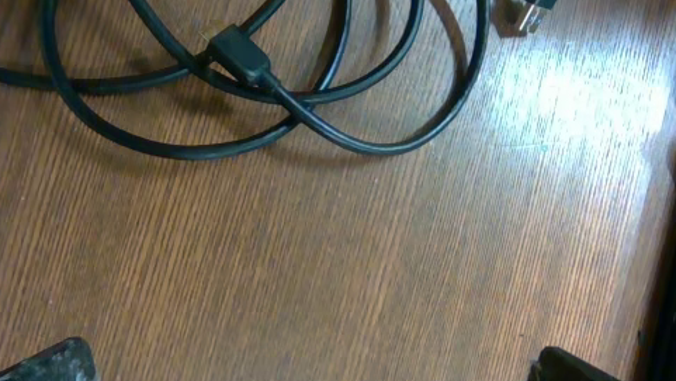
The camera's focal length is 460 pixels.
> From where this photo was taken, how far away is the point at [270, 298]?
Roughly 19.8 centimetres.
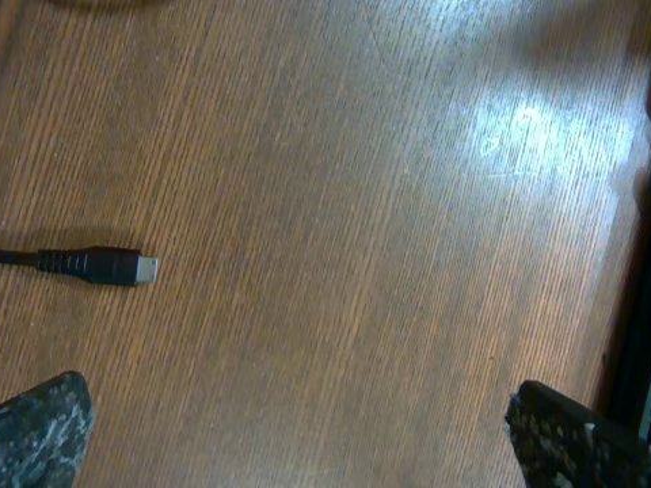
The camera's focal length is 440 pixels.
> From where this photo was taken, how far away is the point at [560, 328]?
Roughly 23.8 centimetres.
